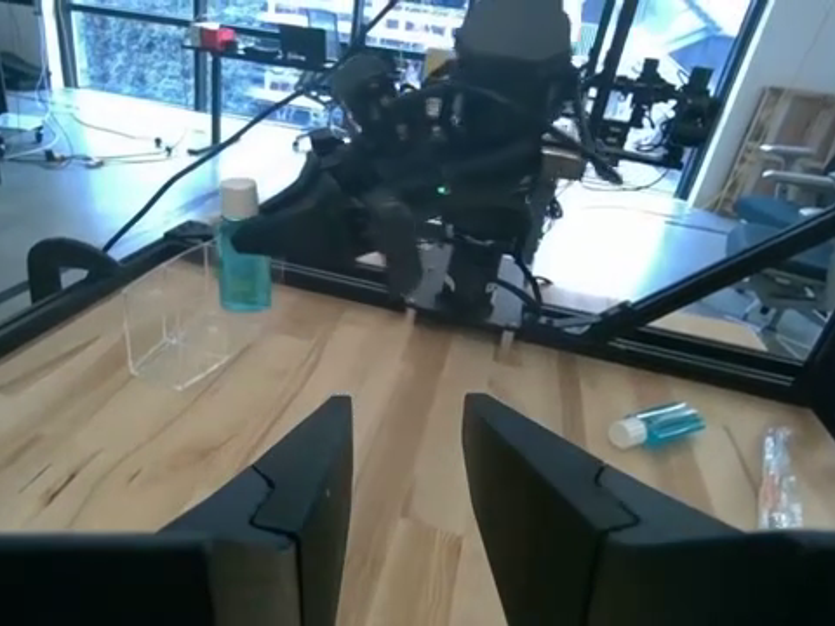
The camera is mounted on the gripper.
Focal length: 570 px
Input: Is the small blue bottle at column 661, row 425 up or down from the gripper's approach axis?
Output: down
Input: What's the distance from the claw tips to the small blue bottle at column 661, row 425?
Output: 17.4 in
